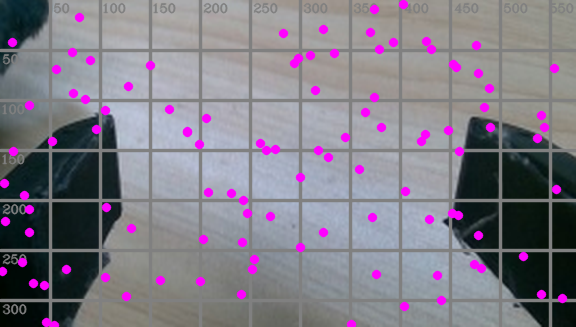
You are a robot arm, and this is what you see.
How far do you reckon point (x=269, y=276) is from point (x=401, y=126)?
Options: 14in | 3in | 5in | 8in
3in
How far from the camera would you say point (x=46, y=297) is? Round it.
3in
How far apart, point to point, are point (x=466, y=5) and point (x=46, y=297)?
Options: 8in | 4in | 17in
8in
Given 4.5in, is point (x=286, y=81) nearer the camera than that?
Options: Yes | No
No
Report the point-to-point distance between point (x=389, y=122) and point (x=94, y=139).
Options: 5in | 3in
5in
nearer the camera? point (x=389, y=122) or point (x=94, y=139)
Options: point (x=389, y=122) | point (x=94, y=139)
point (x=94, y=139)
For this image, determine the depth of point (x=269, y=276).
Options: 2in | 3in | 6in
6in
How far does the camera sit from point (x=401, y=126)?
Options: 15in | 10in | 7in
7in
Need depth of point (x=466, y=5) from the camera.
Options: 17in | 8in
8in
